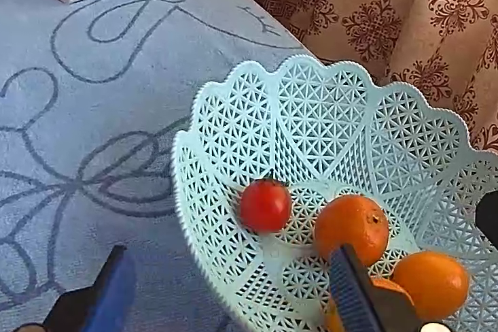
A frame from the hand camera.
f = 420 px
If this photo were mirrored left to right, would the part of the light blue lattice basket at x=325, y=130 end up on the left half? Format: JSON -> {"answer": "yes"}
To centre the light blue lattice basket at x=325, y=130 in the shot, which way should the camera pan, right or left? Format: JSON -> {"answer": "right"}
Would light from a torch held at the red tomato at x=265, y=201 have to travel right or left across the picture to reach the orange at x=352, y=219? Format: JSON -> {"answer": "right"}
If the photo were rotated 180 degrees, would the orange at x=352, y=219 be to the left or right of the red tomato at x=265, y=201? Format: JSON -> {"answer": "left"}
